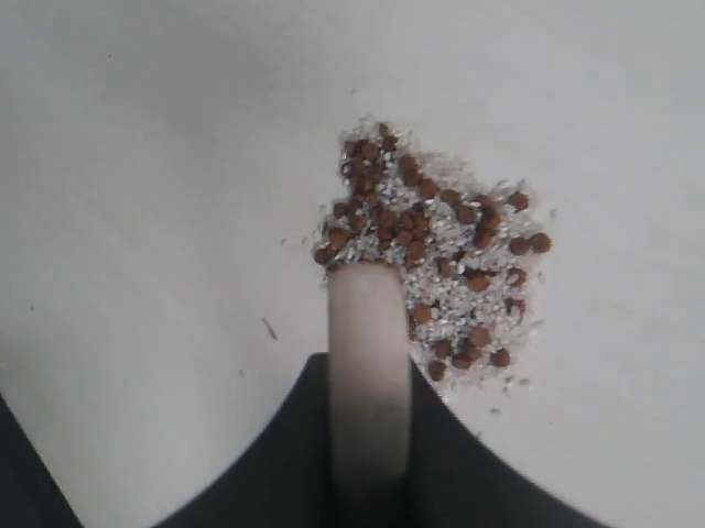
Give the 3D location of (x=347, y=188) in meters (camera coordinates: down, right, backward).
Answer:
(-0.026, -0.001, -0.261)

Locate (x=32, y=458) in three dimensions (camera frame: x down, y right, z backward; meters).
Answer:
(0.169, -0.248, -0.427)

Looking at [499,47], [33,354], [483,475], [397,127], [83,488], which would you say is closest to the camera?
[483,475]

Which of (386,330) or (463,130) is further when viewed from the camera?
(463,130)

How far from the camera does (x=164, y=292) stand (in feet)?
1.104

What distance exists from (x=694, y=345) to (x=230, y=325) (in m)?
0.219

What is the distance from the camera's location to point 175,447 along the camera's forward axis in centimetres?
33.0

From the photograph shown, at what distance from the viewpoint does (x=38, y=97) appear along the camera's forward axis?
424mm

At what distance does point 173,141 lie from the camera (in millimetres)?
333

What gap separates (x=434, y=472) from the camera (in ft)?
0.240

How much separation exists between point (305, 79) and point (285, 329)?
5.06 inches

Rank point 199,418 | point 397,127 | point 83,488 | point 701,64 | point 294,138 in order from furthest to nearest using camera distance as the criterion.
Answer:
point 83,488 → point 199,418 → point 294,138 → point 397,127 → point 701,64

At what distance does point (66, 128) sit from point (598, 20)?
359 mm

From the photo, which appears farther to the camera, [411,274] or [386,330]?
[411,274]

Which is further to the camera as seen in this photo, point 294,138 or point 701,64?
point 294,138

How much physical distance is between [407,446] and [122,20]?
0.370 metres

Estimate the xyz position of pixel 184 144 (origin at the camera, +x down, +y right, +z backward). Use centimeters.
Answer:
(-5.9, -10.0, -32.7)

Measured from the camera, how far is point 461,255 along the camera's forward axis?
8.89 inches

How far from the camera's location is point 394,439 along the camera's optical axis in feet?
0.261

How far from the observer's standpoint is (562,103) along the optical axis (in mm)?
207

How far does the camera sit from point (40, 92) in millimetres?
422

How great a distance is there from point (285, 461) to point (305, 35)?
242 millimetres

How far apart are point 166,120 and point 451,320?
218 millimetres
